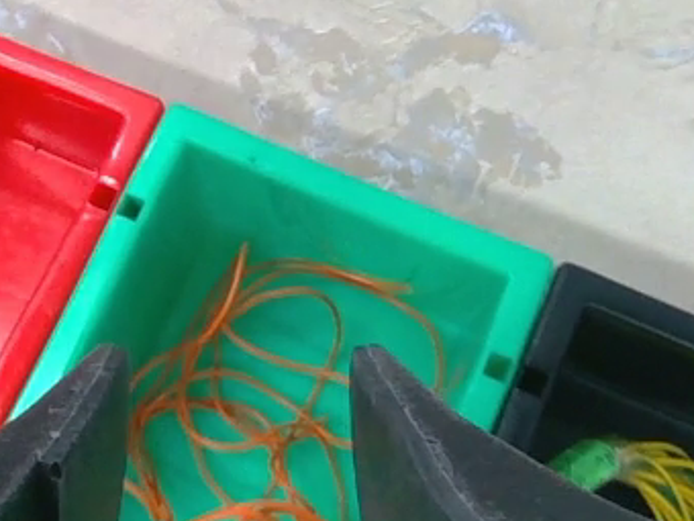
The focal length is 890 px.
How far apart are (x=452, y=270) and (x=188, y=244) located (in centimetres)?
9.2

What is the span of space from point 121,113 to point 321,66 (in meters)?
0.113

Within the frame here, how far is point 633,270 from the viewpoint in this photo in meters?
0.336

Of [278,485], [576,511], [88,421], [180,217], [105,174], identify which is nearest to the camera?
[576,511]

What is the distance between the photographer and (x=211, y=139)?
256mm

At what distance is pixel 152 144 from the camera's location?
0.256m

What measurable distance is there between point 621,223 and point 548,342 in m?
0.112

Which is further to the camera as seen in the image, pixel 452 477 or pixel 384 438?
pixel 384 438

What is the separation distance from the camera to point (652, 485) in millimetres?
287

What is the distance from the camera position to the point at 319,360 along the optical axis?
12.50 inches

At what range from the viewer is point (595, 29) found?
361mm

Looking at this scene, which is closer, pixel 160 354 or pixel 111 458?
pixel 111 458

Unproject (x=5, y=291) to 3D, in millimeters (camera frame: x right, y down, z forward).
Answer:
(-129, 12, 322)

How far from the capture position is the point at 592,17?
363 mm

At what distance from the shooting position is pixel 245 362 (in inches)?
12.43

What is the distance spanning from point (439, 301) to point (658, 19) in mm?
158

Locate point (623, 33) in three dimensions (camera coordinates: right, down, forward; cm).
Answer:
(10.7, -8.8, 36.1)

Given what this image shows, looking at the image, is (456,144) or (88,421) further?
(456,144)

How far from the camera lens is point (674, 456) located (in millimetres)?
292

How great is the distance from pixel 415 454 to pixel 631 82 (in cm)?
29.1

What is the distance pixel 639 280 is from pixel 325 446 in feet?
0.425

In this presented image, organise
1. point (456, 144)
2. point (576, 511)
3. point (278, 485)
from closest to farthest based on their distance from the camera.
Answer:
point (576, 511), point (278, 485), point (456, 144)

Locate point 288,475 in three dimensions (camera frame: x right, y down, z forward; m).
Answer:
(-0.021, 0.074, 0.305)
